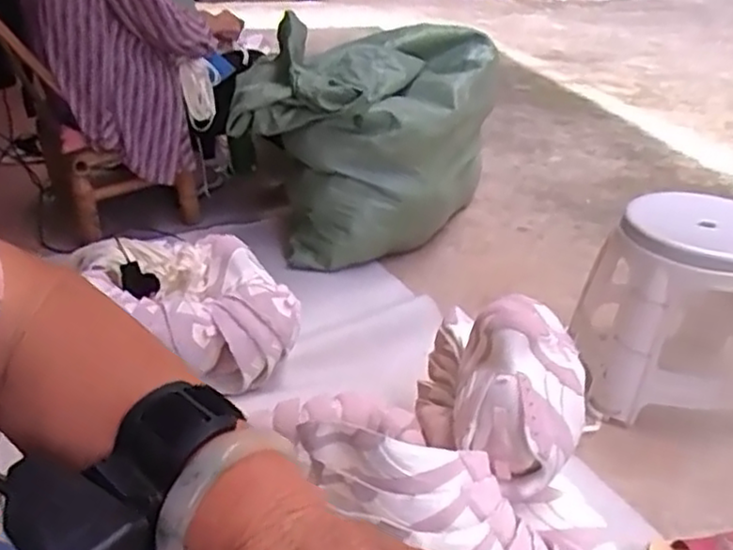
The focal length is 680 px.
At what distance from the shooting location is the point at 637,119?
252.7 centimetres

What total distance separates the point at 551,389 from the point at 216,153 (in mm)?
1309

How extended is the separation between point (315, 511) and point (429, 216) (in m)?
1.262

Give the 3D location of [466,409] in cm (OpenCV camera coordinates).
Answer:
(11.8, 16.0, 81.5)

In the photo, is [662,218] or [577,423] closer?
[577,423]

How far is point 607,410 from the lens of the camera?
1102mm

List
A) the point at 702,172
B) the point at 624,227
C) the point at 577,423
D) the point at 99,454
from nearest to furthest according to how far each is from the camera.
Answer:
the point at 99,454 → the point at 577,423 → the point at 624,227 → the point at 702,172

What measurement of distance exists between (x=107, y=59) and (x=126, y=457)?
1301 millimetres

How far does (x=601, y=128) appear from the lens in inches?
90.26

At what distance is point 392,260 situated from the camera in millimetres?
1527

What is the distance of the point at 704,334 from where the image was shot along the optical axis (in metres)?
1.283

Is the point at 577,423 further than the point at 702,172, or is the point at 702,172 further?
the point at 702,172

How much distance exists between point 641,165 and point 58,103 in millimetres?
1616

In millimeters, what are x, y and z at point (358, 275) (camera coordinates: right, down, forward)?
(-18, 2, 1502)

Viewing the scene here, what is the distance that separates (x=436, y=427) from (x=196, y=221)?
3.226 feet

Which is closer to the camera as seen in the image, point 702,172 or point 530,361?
point 530,361

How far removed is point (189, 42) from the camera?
1.414 meters

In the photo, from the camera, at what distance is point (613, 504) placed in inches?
37.84

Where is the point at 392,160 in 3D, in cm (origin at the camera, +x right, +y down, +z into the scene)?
(5.1, -23.1, 138.1)

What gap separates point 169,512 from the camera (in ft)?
0.797

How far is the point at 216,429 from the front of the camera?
26.6cm

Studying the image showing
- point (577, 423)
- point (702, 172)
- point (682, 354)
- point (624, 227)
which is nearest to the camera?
point (577, 423)

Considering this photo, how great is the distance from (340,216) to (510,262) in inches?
15.04
